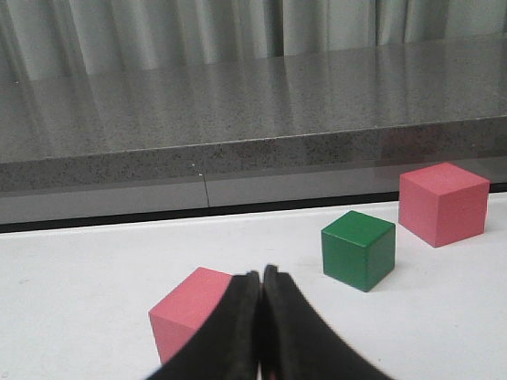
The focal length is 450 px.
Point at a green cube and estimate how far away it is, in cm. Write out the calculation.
Position in the image: (357, 241)
Edge pixels: (358, 213), (358, 288)
Span in pixels = 288 - 213 = 75 px
Physical span ~ 7.0 cm
Distance from the camera = focal length * physical span / span in pixels = 450 * 7.0 / 75 = 42.0 cm
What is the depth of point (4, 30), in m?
1.093
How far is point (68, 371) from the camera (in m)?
0.357
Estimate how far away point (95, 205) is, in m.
0.568
